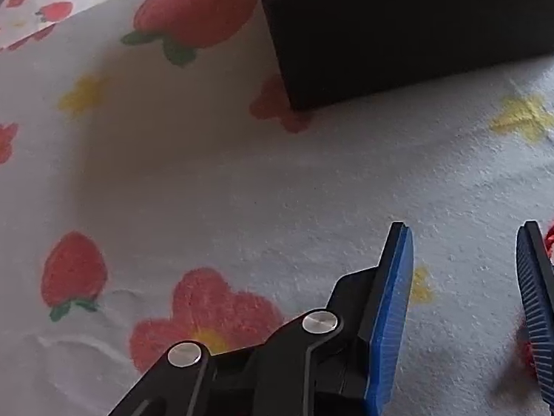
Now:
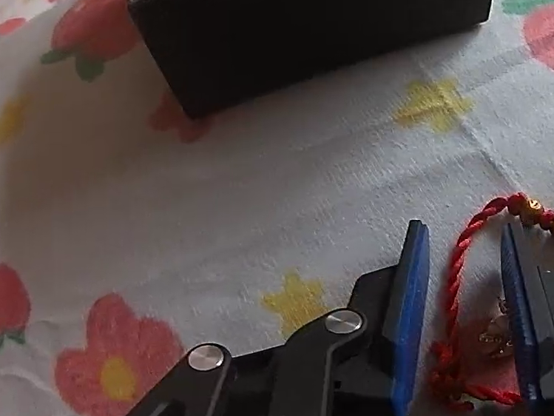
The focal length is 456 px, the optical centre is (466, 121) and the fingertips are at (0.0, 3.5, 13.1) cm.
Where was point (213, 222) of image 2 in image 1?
[320, 207]
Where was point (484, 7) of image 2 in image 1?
out of view
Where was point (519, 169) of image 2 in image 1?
out of view
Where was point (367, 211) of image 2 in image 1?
[468, 205]
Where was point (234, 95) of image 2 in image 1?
[340, 93]
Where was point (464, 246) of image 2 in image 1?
[552, 240]
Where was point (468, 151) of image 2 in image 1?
out of view
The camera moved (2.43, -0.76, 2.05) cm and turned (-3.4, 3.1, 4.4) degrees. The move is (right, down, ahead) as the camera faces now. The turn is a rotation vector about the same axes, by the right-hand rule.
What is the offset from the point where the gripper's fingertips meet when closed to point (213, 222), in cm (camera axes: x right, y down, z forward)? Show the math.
Match in image 1: (320, 207)
Lens distortion: too large to triangulate
Depth by eye ≈ 12.6 cm
Right of the camera ≈ -8.0 cm
Down from the camera ≈ 3.2 cm
From the fingertips = (right, down, depth) − fingertips = (-8.0, 3.2, 12.6) − (0.0, 3.5, 13.1) = (-8.0, -0.3, -0.5) cm
Between the fingers? no
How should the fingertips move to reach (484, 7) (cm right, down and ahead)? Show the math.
Match in image 1: out of view, so can't triangulate
Depth by eye ≈ 18.1 cm
Right of the camera = (x − centre x) × depth ÷ focal length = (484 − 466) × 18.1 ÷ 456 = 0.7 cm
Down from the camera = (y − centre y) × depth ÷ focal length = (7 − 121) × 18.1 ÷ 456 = -4.5 cm
From the fingertips = (right, down, depth) − fingertips = (0.7, -4.5, 18.1) − (0.0, 3.5, 13.1) = (0.7, -8.0, 5.0) cm
Between the fingers? no
